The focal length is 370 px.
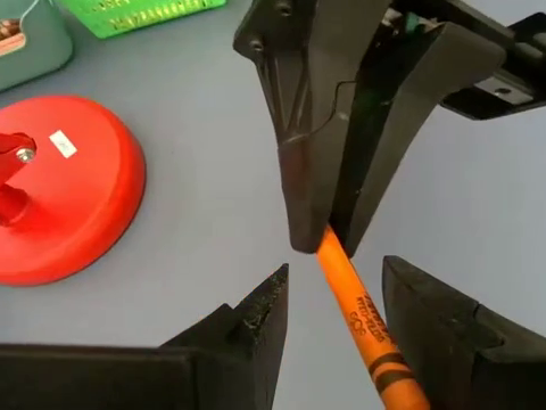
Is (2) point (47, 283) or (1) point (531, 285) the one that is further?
(2) point (47, 283)

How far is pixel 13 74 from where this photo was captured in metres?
0.323

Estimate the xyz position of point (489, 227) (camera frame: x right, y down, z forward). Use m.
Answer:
(0.147, 0.015, 0.241)

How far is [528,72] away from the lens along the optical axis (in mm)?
130

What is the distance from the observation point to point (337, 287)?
9.7cm

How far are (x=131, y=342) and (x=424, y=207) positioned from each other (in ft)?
0.703

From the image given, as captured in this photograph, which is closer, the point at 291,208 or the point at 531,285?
the point at 291,208

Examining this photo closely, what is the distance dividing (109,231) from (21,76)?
0.183m

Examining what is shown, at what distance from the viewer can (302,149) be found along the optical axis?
11.0 cm

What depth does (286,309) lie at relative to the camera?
9.3 centimetres

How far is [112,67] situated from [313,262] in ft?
0.825

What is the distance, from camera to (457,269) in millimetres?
232

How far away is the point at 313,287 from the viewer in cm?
23.8

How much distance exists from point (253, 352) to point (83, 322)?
0.229m

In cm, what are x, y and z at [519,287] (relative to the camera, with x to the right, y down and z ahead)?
(15.6, 5.2, 22.4)

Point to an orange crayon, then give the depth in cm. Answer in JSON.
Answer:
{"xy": [363, 330], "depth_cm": 8.5}

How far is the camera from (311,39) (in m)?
0.100
